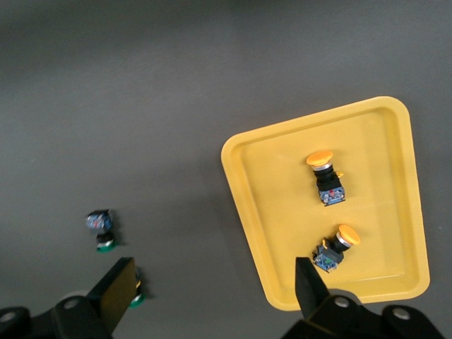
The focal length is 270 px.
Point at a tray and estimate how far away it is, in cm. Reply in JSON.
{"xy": [282, 183], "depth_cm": 44.6}
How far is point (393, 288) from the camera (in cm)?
44.7
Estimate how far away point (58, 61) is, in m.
0.456
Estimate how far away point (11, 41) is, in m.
0.460
